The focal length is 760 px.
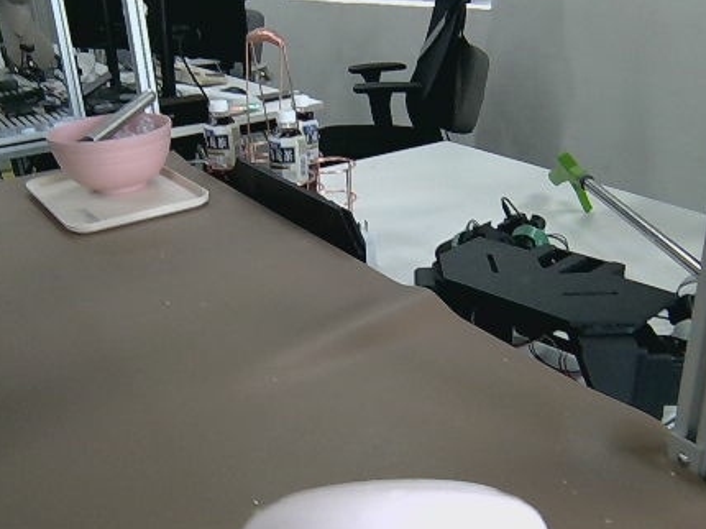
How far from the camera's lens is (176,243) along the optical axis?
1010 mm

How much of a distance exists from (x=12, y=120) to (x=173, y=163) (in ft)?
2.75

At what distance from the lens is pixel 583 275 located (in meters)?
0.80

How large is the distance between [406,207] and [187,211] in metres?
0.43

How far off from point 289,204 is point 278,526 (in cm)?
95.0

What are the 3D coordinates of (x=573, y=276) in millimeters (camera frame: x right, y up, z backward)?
(230, -13, -799)

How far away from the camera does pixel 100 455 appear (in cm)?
58.7

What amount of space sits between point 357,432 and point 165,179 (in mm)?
783

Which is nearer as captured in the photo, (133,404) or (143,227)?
(133,404)

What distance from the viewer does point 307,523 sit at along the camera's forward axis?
0.12 m

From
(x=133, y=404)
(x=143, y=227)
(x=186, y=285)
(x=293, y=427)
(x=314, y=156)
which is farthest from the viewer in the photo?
(x=314, y=156)

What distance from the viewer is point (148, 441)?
603 mm

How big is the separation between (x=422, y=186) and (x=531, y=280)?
717 mm

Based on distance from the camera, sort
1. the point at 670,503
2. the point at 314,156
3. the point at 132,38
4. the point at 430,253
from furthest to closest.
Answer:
the point at 132,38 → the point at 314,156 → the point at 430,253 → the point at 670,503

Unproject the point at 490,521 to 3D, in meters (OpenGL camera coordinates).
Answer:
(0.023, -0.043, -0.126)

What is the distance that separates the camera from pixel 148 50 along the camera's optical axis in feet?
4.54

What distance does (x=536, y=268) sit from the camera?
822 millimetres

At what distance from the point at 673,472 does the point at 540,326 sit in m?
0.23

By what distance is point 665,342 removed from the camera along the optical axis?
2.412 feet

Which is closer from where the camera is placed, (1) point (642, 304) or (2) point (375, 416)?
(2) point (375, 416)

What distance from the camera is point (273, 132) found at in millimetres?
1207

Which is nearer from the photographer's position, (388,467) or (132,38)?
(388,467)

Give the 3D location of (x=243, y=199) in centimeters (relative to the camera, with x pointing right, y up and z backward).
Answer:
(-16.7, 9.9, -116.4)
